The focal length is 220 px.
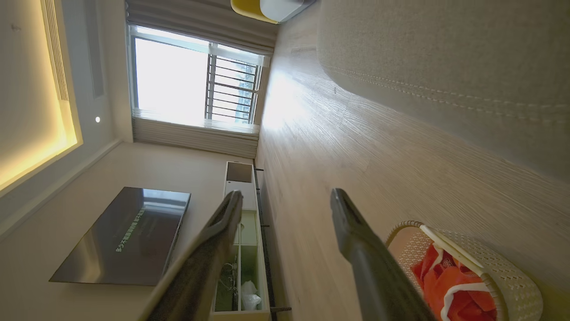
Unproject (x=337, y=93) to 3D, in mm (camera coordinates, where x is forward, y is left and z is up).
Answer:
(1089, -264, 326)

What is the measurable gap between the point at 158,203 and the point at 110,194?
2.122ft

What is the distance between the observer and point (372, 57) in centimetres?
25.0

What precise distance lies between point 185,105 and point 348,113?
3256mm

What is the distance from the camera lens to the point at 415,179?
58.4 centimetres

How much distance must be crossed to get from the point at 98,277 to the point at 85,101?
2.348 metres

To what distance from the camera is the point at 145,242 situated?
5.850 ft

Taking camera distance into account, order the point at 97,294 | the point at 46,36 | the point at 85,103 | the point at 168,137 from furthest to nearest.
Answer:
the point at 168,137, the point at 85,103, the point at 46,36, the point at 97,294

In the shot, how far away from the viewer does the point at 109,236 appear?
1769mm

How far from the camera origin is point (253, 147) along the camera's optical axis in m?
3.656

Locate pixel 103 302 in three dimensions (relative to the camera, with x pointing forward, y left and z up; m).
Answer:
(1.420, 1.213, -0.962)

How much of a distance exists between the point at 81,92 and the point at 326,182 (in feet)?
10.645

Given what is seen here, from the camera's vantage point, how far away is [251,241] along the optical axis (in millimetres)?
1731

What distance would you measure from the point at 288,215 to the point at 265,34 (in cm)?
262.3

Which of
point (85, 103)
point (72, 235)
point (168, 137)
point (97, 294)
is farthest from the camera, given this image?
point (168, 137)

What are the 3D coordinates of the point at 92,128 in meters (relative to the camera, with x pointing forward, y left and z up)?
(2.892, 2.578, 0.422)

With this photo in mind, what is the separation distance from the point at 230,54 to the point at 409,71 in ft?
11.639

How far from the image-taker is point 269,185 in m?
2.398

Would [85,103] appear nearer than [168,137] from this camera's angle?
Yes

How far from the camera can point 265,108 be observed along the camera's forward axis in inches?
128.28

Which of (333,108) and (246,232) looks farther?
(246,232)

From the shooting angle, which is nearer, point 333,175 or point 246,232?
point 333,175

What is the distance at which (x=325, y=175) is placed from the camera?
43.80 inches
